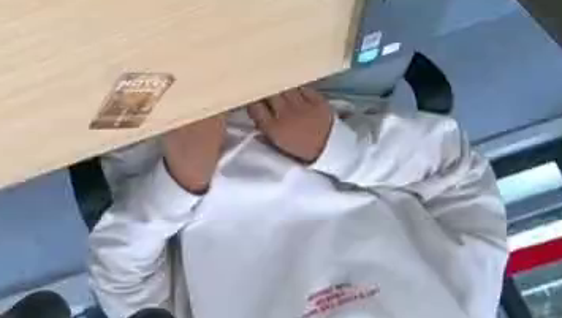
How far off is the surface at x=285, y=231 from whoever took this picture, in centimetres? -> 102.9
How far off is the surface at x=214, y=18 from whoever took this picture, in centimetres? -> 53.5
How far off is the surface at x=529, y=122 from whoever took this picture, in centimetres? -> 366.6
